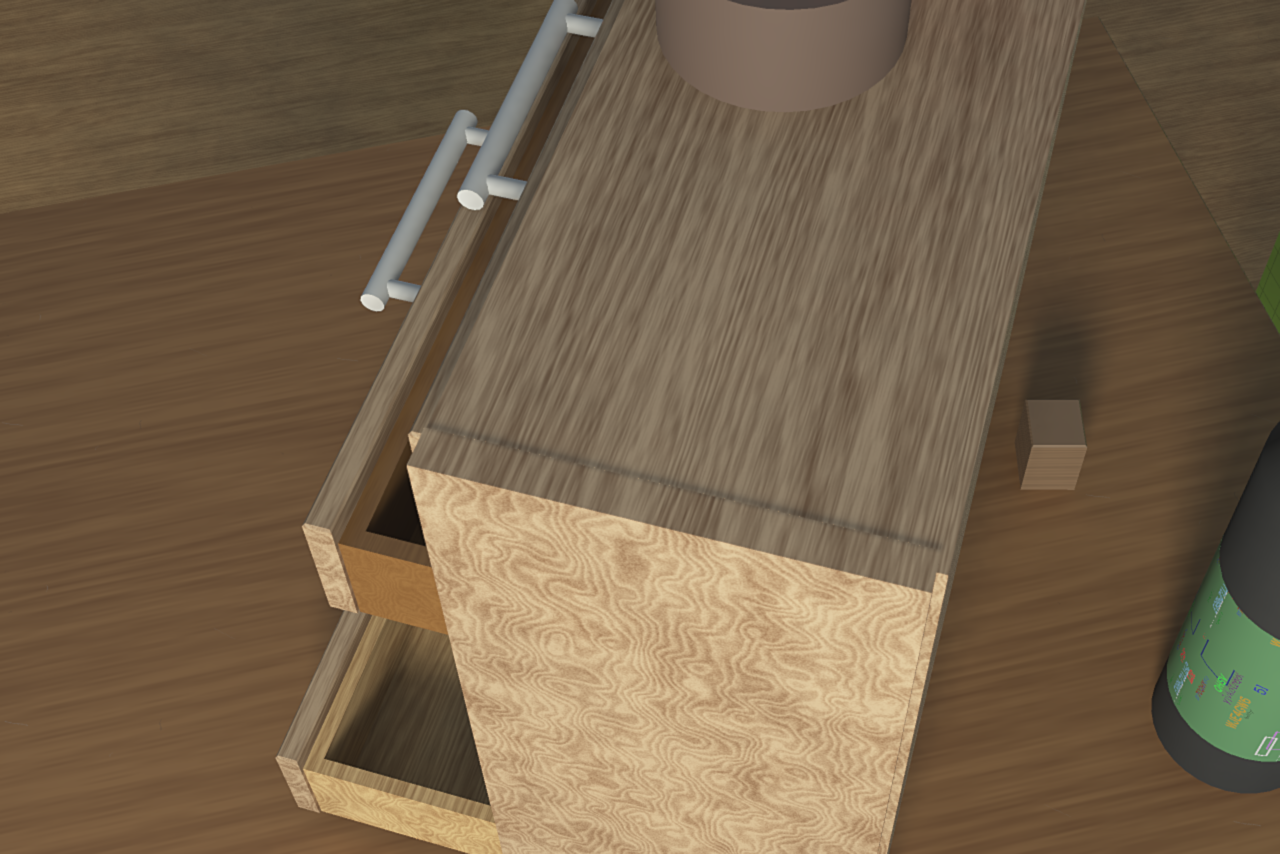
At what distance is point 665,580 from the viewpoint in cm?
55.5

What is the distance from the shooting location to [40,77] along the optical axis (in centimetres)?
236.6

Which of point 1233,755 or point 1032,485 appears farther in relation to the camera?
point 1032,485

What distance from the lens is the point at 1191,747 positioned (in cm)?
90.7

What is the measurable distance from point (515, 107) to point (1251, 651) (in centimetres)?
42.7

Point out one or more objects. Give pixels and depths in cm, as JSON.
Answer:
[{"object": "block", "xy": [1050, 444], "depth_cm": 99.6}]

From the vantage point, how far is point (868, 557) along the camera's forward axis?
0.521 m

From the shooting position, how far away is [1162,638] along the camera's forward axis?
0.972 meters

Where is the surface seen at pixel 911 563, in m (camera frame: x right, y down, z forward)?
(0.081, 0.041, 0.520)

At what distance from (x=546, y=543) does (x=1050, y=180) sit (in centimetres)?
72.2

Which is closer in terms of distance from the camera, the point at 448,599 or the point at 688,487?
the point at 688,487

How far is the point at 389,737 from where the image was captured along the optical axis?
0.931 meters

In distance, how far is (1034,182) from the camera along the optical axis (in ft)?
1.999

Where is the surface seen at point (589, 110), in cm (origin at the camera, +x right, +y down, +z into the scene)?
(-1.9, -11.6, 63.7)

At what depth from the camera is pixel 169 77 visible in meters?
2.358

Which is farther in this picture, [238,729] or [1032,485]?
[1032,485]

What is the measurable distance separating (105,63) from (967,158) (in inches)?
78.62

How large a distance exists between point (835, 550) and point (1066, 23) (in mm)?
254
